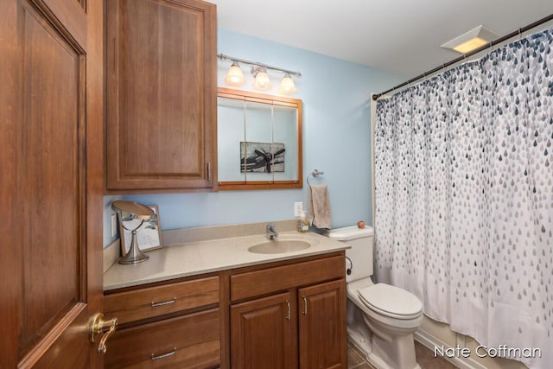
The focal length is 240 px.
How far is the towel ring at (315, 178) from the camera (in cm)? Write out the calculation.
Opposite edges: (305, 179), (323, 179)
Actual size: about 15.5 cm
Apparent size = 323 - 305 = 18 px
Distance = focal length * actual size / apparent size = 240 * 15.5 / 18 = 206.7 cm
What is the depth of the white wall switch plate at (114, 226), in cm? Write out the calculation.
Opposite edges: (113, 213), (114, 237)
Actual size: about 13.4 cm
Apparent size = sqrt((114 - 113)^2 + (237 - 213)^2) = 24 px
Distance = focal length * actual size / apparent size = 240 * 13.4 / 24 = 134.0 cm
